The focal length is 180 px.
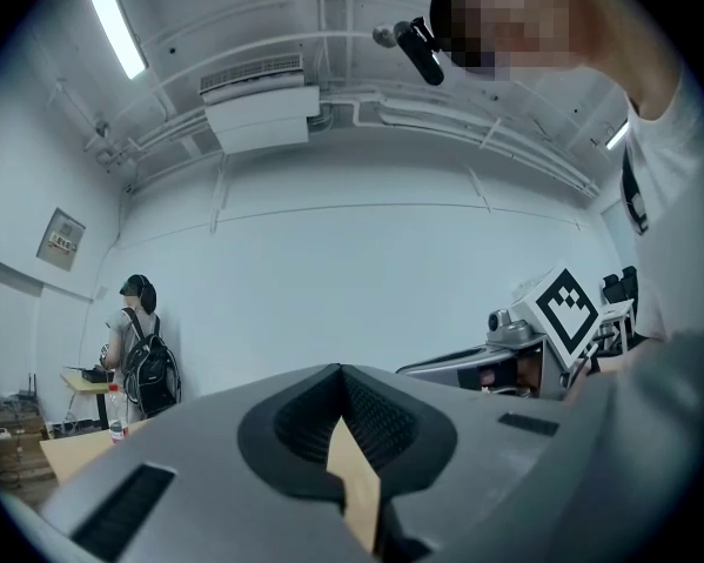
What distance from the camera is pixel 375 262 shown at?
1285 millimetres

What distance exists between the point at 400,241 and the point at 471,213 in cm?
90.3

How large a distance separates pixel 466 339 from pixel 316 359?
1071 mm

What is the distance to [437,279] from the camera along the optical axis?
4.202 feet

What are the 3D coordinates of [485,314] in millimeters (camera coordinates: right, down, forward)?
(1067, 264, 1228)

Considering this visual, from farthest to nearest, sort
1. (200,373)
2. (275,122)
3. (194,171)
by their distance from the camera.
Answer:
(194,171) → (275,122) → (200,373)

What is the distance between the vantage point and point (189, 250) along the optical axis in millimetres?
1208

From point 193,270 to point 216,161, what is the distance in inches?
56.60

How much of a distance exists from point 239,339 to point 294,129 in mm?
1828

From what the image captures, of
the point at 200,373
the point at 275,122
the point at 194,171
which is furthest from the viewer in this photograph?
the point at 194,171

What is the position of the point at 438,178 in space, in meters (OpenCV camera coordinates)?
(0.932, -1.092, 1.631)

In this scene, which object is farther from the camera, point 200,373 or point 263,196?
point 263,196

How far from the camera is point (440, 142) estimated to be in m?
1.877

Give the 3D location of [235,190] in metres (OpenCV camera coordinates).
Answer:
(-1.135, -0.892, 1.431)

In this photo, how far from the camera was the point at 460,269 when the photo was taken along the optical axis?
51.96 inches

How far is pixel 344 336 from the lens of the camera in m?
1.120

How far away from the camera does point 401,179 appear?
1.571 meters

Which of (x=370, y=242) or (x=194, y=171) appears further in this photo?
(x=194, y=171)

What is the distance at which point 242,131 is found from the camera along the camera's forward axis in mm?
1160

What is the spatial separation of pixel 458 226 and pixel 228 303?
2.004m

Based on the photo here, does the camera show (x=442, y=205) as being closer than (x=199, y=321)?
No

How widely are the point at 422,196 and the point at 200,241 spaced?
2.058m

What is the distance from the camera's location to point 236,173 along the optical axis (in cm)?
150.9
